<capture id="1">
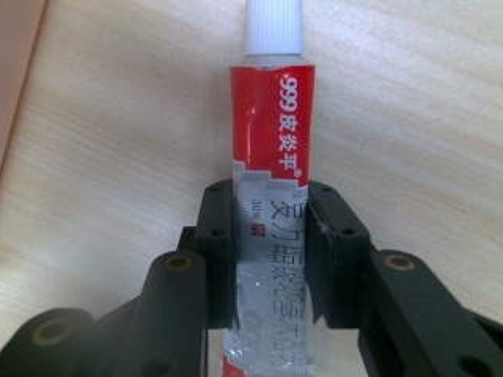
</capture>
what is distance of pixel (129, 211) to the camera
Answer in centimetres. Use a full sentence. Pixel (129, 211) appears at a camera distance of 11.1 cm.
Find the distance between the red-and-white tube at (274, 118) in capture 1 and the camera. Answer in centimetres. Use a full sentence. The depth at the red-and-white tube at (274, 118) in capture 1 is 7.6 cm.
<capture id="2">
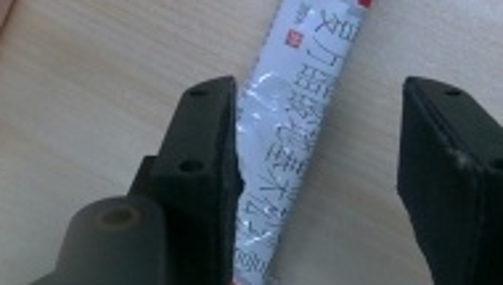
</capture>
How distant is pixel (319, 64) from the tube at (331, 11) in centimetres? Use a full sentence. A string stretched from the tube at (331, 11) to pixel (319, 64) would measure 1.2 cm.
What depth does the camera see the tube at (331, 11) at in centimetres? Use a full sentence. Seen from the camera, the tube at (331, 11) lies at a depth of 12.7 cm.
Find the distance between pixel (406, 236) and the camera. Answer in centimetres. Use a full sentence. From the viewpoint of this photo, pixel (406, 236) is 14.8 cm away.
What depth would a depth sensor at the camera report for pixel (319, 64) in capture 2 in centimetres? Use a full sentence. From where the picture was taken, pixel (319, 64) in capture 2 is about 12.9 cm away.
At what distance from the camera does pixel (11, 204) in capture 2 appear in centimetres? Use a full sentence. The camera is separated from pixel (11, 204) in capture 2 by 16.7 cm.
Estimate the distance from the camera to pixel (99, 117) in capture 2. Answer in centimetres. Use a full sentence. From the lens, pixel (99, 117) in capture 2 is about 15.9 cm away.
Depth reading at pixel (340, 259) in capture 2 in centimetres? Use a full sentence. The z-distance from the camera to pixel (340, 259) in capture 2 is 15.2 cm.
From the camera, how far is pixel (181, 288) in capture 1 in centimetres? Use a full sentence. In camera coordinates, pixel (181, 288) in capture 1 has a depth of 6.3 cm.
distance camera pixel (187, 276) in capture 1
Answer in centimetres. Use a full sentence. Pixel (187, 276) in capture 1 lies at roughly 6.6 cm from the camera.
